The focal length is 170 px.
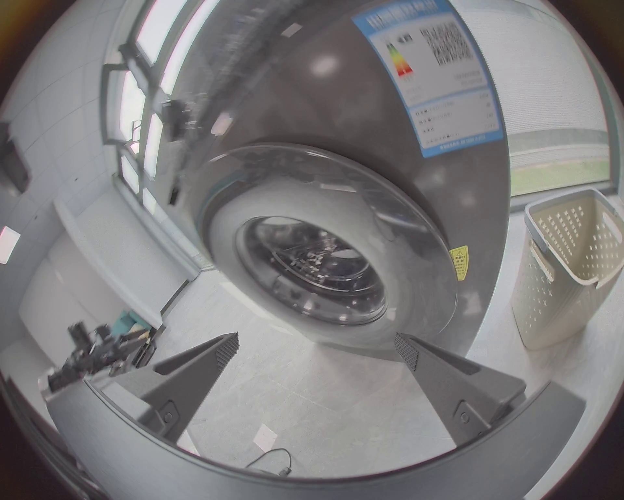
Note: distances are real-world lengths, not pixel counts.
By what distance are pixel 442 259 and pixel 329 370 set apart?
631 millimetres

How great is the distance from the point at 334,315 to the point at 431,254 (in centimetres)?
29.8

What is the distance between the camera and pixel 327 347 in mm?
659

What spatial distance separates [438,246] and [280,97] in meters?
0.198

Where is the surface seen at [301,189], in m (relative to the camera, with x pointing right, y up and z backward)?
(-0.012, 0.063, -0.174)

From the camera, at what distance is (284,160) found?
0.154m

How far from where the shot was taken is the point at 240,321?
1151 mm

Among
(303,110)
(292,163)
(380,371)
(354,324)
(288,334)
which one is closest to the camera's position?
(303,110)

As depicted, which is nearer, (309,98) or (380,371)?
(309,98)

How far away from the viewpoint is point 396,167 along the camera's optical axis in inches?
4.58

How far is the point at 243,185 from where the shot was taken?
20.1 cm

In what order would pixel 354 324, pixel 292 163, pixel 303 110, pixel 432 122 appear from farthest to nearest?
pixel 354 324
pixel 292 163
pixel 303 110
pixel 432 122

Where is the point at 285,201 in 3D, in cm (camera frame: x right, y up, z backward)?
(-3.2, 5.6, -19.5)

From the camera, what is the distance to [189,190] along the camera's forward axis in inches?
9.91

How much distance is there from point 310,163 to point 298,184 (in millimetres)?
29

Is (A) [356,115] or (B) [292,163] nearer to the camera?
(A) [356,115]

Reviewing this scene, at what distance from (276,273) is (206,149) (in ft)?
1.060

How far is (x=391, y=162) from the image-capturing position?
0.379 feet

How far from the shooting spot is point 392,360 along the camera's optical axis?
47.8cm

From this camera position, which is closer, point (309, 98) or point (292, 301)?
point (309, 98)

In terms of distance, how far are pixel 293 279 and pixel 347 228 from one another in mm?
303

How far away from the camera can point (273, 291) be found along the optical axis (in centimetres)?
43.3

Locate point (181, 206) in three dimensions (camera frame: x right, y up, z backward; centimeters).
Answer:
(-28.8, 9.4, -30.9)
